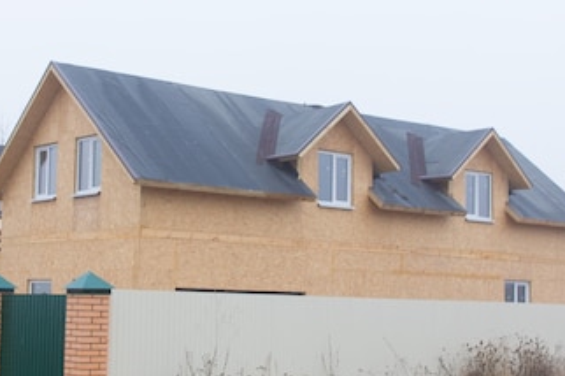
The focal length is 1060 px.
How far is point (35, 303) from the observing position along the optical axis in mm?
13876

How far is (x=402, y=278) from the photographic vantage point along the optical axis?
24.4 metres

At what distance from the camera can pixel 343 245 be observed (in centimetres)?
2313

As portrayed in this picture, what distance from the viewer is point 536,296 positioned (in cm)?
2784

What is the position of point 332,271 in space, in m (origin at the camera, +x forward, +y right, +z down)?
(22.87, 1.07, 1.79)

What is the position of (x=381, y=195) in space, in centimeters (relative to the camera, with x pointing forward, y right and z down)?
(2378, 220, 18)

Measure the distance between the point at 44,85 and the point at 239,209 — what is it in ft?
15.9

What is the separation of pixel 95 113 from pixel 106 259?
9.15 feet

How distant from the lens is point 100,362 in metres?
13.0

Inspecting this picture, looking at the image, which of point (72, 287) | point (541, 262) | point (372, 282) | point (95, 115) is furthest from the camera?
point (541, 262)

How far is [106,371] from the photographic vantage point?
512 inches

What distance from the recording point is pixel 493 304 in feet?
62.3

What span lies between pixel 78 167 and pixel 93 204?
1.16 m

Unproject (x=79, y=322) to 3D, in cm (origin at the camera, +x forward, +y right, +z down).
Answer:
(1292, -249, 165)

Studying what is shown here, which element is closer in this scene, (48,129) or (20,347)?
(20,347)

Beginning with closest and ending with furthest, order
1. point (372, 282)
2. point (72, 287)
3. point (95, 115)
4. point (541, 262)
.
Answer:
point (72, 287), point (95, 115), point (372, 282), point (541, 262)

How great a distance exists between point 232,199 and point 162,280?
7.45ft

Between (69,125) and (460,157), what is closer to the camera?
(69,125)

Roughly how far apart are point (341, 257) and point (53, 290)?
618 centimetres

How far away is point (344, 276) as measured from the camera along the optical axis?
23123 millimetres

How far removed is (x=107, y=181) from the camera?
798 inches

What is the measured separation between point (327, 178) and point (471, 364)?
666 cm

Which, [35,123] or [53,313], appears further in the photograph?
[35,123]
